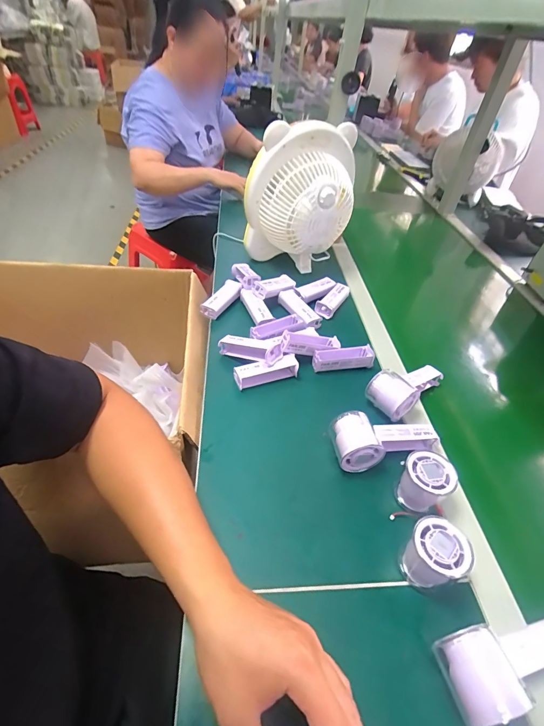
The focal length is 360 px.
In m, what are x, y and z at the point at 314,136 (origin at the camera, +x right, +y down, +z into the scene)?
(0.084, -0.445, 0.719)

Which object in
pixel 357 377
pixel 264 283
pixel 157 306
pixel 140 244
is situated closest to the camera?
pixel 357 377

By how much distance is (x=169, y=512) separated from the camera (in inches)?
12.77

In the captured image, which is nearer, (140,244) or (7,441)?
(7,441)

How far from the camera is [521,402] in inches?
43.03

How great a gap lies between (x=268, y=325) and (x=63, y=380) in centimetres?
37.0

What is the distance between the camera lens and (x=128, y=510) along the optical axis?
0.332m

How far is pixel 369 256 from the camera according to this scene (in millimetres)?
1624

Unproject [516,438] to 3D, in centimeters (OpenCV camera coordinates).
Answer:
(76.3, 23.5, 113.9)

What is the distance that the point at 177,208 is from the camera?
1360mm

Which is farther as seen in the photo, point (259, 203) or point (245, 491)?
point (259, 203)

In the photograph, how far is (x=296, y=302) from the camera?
2.364 ft

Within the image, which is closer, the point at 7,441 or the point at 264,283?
the point at 7,441

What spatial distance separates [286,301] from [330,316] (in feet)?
0.298

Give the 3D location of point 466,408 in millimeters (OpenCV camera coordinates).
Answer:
(710, 167, 1336)

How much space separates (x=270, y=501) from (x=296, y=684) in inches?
8.68

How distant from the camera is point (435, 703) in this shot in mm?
317

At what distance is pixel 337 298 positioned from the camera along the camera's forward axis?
2.416 feet

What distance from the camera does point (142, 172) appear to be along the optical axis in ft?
3.719

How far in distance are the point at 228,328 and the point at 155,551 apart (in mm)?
433

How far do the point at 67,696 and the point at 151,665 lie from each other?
0.120 meters

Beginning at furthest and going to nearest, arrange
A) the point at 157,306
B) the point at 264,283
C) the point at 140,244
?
the point at 140,244
the point at 157,306
the point at 264,283

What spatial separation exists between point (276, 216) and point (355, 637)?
0.691 m
